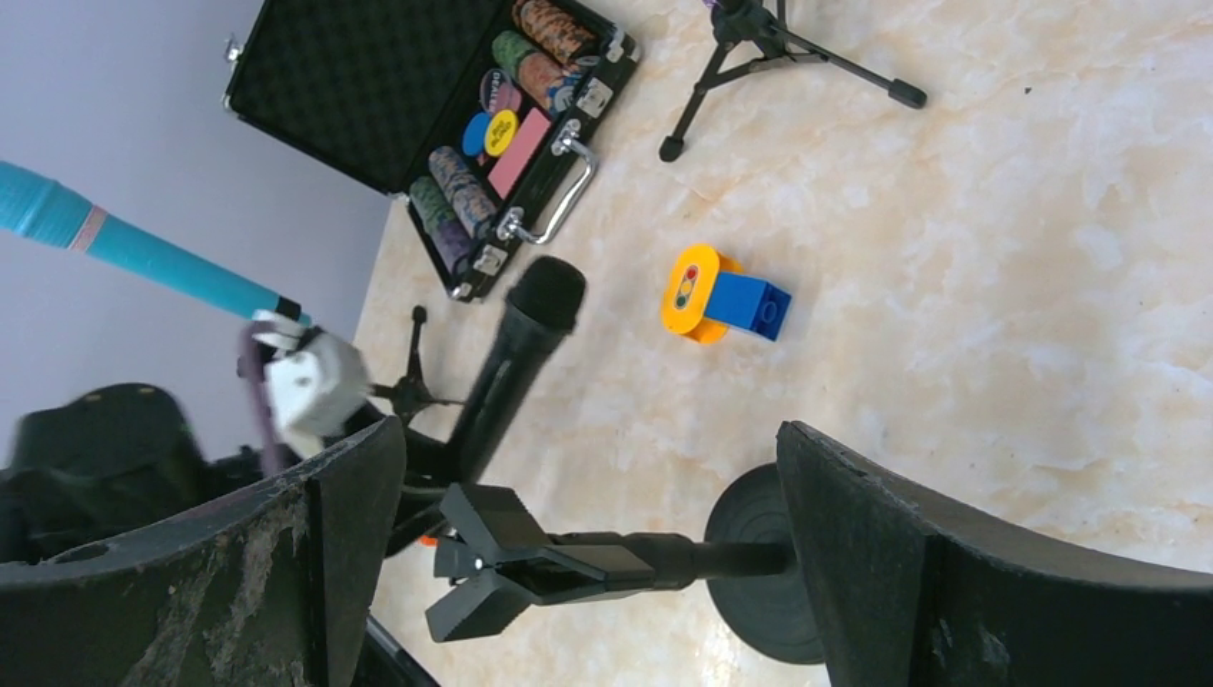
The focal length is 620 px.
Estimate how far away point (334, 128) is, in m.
0.700
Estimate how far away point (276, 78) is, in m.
0.653
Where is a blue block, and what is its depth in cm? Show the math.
Pixel: (747, 304)
Edge pixels: (713, 292), (785, 316)
Apparent size = √((785 − 713)² + (316 − 292)²) = 76 px
Actual size ≈ 4.8 cm
Depth = focal length × actual size ÷ apparent size = 620 × 4.8 ÷ 76 = 39.2 cm
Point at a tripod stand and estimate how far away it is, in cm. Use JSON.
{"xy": [764, 27], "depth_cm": 39.1}
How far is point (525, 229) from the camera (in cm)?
58.1
